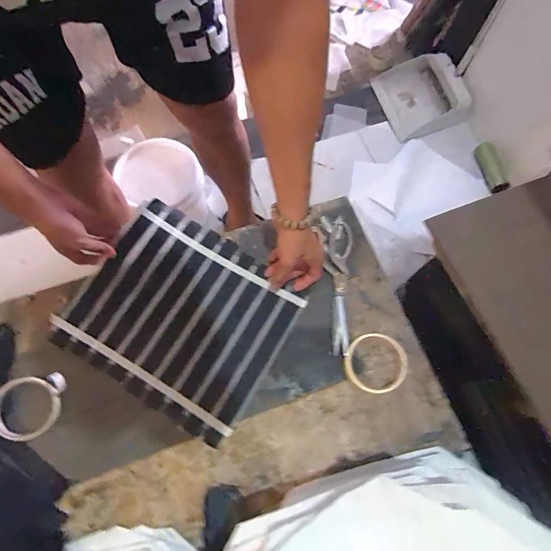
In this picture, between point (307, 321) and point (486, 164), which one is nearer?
point (307, 321)

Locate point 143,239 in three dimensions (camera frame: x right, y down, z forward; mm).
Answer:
(-223, -60, 601)

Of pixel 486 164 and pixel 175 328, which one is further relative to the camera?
pixel 486 164

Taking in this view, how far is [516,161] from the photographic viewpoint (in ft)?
3.443

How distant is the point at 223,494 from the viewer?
0.492 meters

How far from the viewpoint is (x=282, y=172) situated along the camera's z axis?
43.2 centimetres

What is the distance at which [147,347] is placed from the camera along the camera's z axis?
56.3 cm

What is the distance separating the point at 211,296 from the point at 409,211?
2.306 ft

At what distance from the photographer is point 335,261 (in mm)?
601

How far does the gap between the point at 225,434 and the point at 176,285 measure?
0.250m

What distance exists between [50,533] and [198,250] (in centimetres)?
44.6

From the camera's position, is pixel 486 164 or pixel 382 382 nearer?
pixel 382 382

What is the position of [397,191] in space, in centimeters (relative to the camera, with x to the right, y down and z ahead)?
(37.1, -25.4, 107.0)

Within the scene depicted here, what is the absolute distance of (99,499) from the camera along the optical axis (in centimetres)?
49.0

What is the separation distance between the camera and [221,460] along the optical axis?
51.4cm

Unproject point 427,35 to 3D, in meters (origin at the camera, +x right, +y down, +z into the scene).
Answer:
(0.507, -0.798, 1.187)

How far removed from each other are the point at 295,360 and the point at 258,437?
0.127 m

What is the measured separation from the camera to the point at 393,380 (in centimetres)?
54.2

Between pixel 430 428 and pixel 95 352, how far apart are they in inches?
20.96

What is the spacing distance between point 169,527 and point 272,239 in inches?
17.90

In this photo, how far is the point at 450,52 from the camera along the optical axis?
1.102 metres
